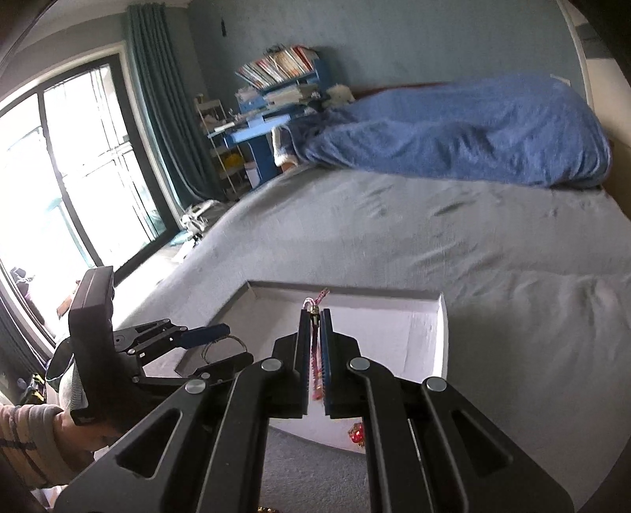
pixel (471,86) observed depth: 26.5 inches
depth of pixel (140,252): 68.6 inches
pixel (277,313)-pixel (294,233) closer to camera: Pixel (277,313)
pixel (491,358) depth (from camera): 7.7 inches
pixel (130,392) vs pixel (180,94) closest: Pixel (130,392)
